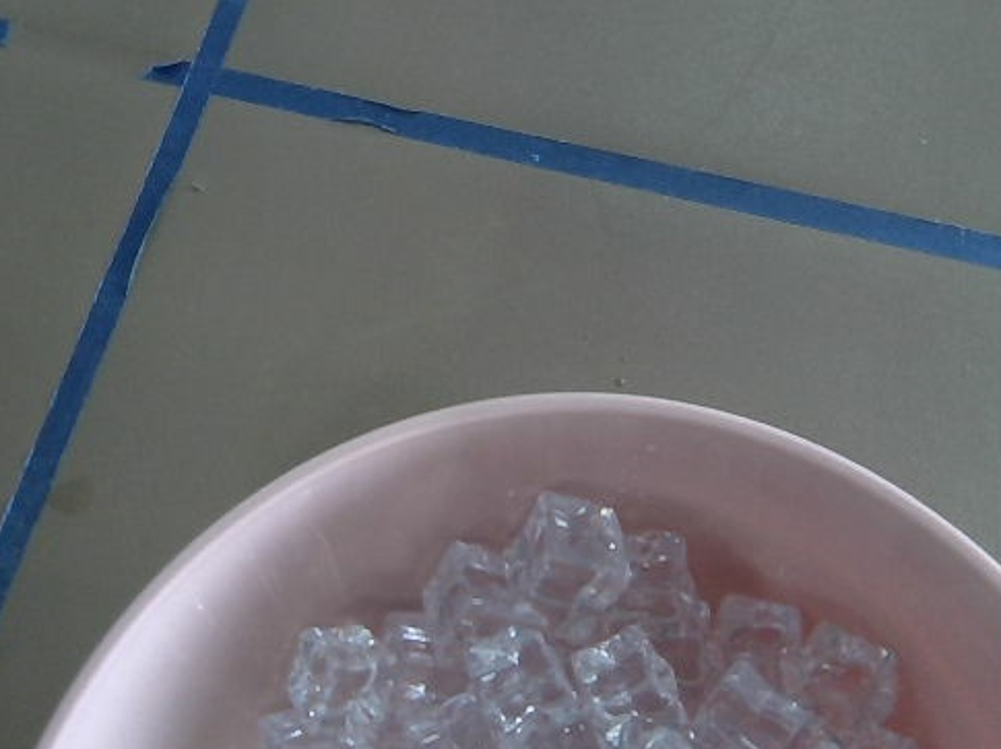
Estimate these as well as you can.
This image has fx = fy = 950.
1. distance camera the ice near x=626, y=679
0.215 m, roughly.
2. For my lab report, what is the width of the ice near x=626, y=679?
Best guess: 0.020 m.
